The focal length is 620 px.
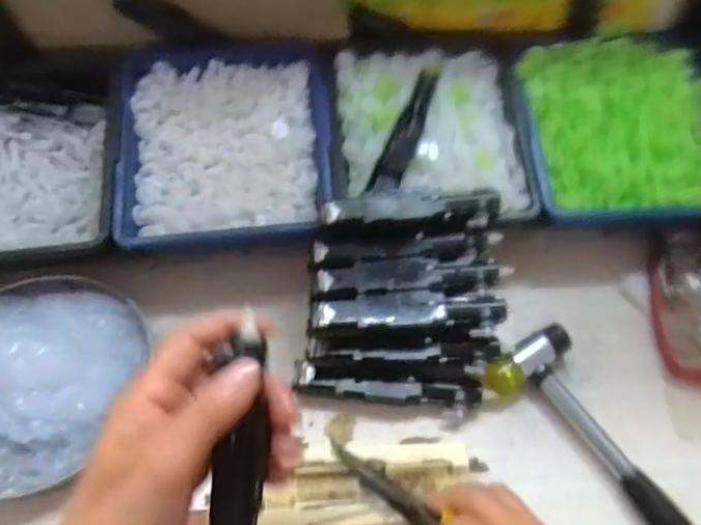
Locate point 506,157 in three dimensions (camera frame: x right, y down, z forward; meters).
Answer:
(0.114, -0.077, 0.445)

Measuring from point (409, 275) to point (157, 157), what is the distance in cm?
20.6

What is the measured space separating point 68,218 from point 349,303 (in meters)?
0.224

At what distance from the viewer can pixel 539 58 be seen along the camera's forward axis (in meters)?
0.476

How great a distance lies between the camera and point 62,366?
40.2 centimetres

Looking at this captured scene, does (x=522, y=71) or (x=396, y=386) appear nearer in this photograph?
(x=396, y=386)

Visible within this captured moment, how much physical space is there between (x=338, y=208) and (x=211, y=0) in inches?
7.83

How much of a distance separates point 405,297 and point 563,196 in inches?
6.07

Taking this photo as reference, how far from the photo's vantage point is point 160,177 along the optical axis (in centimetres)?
45.3

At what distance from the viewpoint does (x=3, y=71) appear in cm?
47.8

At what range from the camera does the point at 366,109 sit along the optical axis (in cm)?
47.1

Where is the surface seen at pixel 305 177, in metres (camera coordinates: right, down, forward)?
(-0.032, -0.060, 0.445)

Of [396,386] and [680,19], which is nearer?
[396,386]

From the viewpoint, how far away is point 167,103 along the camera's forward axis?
46.8cm

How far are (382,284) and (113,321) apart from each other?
0.603ft

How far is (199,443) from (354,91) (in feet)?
1.008

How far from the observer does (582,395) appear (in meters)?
0.410

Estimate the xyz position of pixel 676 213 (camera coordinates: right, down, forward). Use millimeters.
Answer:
(232, -35, 427)

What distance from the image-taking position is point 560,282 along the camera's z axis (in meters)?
0.459

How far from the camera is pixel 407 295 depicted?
0.384m

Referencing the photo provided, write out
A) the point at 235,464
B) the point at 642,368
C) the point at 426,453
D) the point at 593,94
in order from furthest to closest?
the point at 593,94, the point at 642,368, the point at 426,453, the point at 235,464

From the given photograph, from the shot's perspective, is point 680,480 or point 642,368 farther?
point 642,368

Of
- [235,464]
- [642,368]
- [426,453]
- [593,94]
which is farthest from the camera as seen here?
[593,94]
